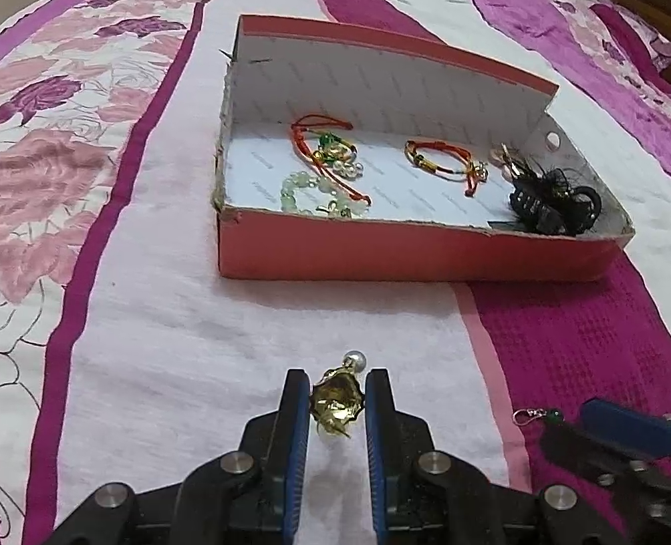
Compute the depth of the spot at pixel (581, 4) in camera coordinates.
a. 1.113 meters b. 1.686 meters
a
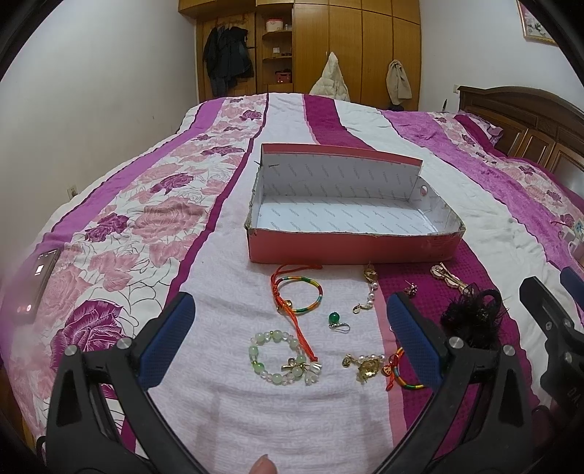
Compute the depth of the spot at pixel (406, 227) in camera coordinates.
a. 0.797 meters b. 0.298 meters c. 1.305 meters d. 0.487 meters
b
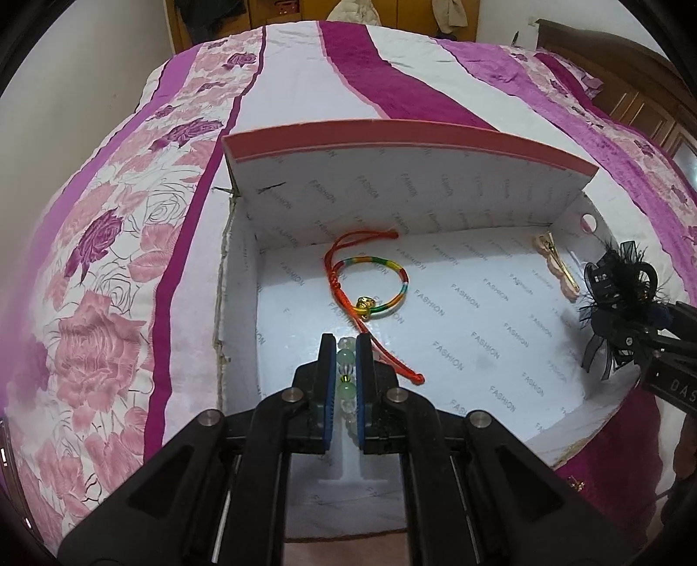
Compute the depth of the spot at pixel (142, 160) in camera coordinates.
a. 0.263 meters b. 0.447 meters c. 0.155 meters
a
